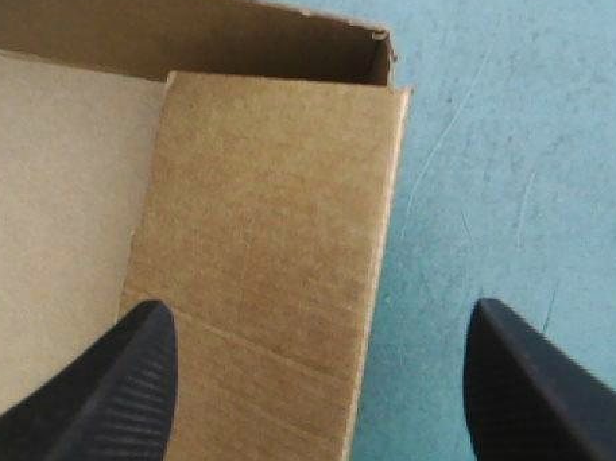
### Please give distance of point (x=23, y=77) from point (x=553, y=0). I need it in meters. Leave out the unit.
0.236

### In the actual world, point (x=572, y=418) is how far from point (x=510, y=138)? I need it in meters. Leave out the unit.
0.223

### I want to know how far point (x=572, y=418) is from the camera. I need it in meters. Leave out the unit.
0.083

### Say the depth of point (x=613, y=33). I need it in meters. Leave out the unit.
0.288

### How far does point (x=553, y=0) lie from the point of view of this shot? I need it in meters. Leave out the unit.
0.289

